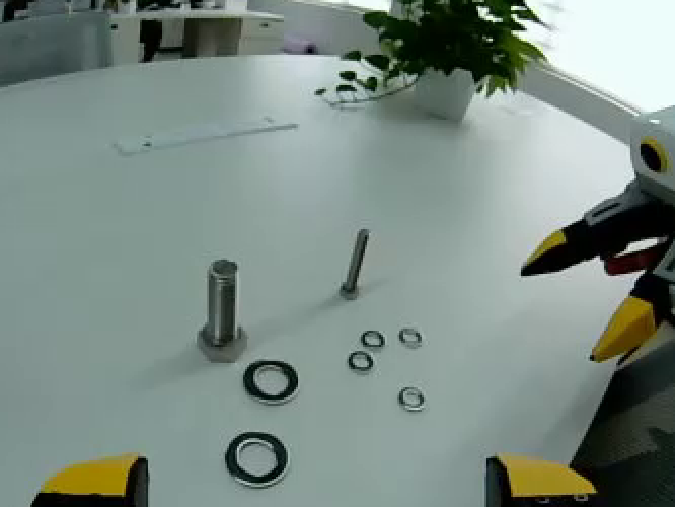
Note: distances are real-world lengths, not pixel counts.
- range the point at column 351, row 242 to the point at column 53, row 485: 37.3 cm
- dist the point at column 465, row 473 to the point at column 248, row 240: 27.8 cm
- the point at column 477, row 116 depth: 109.0 cm
